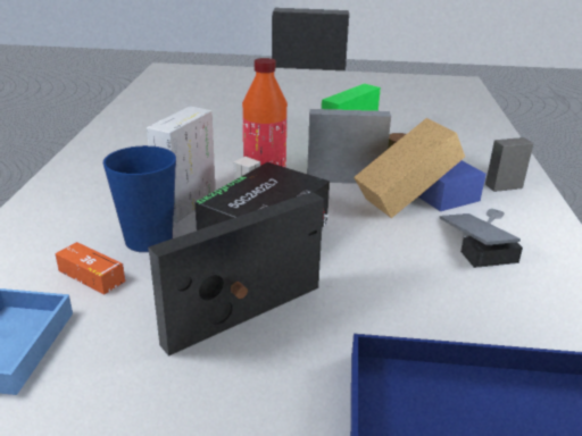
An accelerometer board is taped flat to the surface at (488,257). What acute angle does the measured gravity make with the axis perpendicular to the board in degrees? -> About 89°
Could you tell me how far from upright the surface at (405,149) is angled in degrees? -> About 59°
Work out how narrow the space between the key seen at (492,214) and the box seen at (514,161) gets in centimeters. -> About 6.2 centimeters
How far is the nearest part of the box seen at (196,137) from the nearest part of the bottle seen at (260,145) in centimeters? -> About 4.4 centimeters
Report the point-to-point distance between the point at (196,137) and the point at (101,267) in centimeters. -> About 22.7 centimeters
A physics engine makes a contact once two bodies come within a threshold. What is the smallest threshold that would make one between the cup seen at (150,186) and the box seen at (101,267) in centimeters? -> About 4.8 centimeters
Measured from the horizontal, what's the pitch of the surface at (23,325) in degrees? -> About 0°
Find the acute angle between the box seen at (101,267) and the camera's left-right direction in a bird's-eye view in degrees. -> About 34°
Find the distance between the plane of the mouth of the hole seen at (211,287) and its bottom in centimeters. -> About 1.0 centimeters
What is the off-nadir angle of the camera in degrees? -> About 60°
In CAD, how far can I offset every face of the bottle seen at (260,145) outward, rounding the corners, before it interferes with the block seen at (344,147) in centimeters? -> About 3.8 centimeters
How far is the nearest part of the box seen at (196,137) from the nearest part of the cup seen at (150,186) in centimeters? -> About 1.0 centimeters
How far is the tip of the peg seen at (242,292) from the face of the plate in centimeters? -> About 1.2 centimeters
